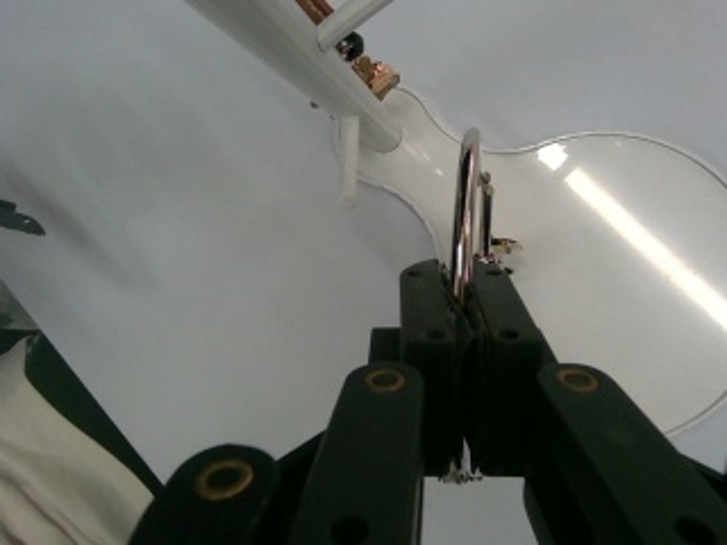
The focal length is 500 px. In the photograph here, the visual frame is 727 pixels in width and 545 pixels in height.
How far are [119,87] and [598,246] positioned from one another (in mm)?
323

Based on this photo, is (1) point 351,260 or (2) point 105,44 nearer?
(1) point 351,260

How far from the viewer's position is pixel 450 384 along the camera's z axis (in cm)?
8.0

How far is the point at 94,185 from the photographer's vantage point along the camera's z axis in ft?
1.169

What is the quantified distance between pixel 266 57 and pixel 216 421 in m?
0.259

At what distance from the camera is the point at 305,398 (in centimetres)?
31.9

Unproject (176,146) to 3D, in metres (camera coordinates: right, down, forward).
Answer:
(-0.122, -0.083, 0.336)

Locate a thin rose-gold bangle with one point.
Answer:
(466,205)

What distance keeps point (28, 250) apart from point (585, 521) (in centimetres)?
41.9

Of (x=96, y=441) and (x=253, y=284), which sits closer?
(x=253, y=284)

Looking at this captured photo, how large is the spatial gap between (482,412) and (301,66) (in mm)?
126

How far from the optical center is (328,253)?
309mm

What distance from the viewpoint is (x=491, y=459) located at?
0.081 meters

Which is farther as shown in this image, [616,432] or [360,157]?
[360,157]

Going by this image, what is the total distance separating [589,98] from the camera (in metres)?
0.259

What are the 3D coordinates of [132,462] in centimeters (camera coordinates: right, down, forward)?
(-20.1, 16.7, 45.2)

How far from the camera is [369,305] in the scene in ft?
0.993

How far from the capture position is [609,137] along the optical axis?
0.255 metres
